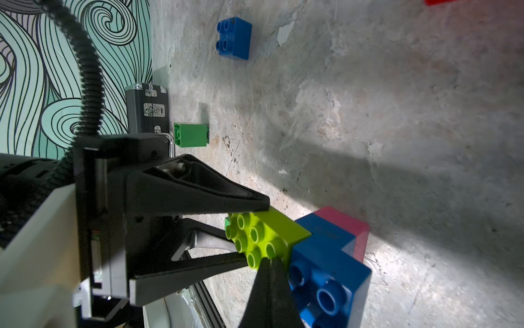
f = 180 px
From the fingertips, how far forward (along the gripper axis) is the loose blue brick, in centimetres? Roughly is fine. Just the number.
16
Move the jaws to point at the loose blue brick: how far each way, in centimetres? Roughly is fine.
4 left, 11 up
